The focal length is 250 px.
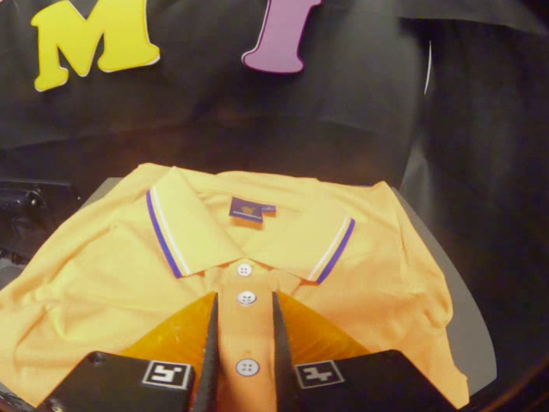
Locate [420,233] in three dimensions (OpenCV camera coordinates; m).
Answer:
(0.148, 0.032, 0.219)

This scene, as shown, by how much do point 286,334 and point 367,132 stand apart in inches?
22.23

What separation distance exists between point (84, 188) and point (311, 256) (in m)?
0.731

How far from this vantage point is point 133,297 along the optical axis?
123 mm

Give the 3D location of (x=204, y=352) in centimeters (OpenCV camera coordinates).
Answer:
(-2.5, 6.6, 7.8)

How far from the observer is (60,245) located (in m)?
0.138

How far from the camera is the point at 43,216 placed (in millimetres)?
270

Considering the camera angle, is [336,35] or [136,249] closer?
[136,249]

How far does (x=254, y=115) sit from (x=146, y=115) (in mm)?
265

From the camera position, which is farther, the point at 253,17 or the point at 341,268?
the point at 253,17

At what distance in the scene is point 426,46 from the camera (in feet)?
1.158

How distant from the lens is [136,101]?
1.524 feet

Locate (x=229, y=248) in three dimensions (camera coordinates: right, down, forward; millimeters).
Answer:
(-31, 34, 170)

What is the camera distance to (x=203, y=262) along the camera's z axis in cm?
15.6

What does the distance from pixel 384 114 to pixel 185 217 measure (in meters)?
0.519

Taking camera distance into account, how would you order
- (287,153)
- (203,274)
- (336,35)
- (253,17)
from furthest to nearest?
(287,153) > (336,35) > (253,17) > (203,274)

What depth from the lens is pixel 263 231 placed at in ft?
0.643

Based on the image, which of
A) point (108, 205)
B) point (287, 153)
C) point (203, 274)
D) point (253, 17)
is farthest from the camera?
point (287, 153)

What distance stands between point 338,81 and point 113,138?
0.577 meters

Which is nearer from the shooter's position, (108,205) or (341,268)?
(341,268)

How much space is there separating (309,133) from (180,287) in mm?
576

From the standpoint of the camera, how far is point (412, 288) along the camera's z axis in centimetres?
15.2

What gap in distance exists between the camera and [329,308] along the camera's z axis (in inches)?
5.40
